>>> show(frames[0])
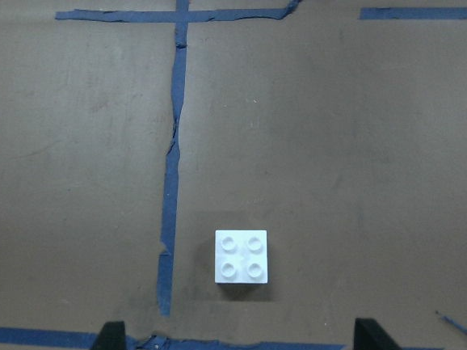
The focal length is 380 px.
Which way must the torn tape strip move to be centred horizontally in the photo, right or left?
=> Left.
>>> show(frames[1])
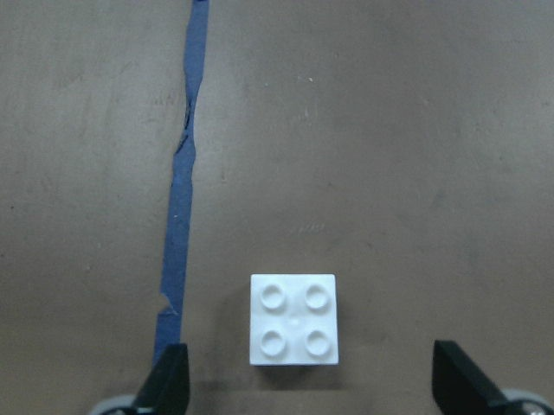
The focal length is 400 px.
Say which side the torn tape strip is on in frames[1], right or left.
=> Left.
